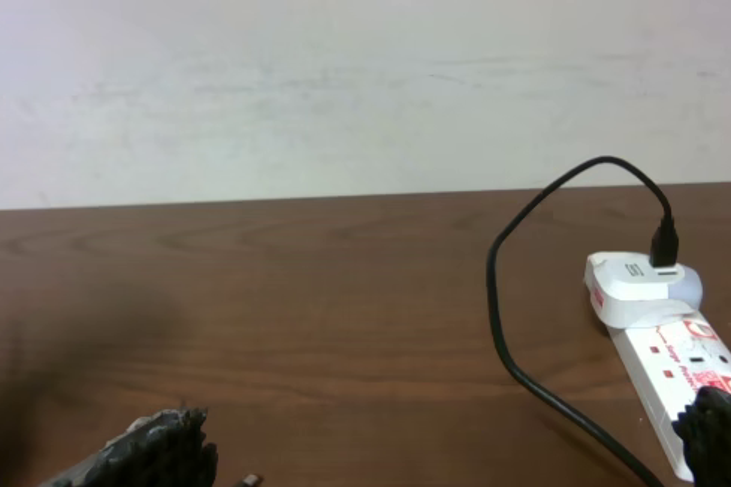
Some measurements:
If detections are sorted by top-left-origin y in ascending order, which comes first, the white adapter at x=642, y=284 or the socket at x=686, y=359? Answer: the white adapter
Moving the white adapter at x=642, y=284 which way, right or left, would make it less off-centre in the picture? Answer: left
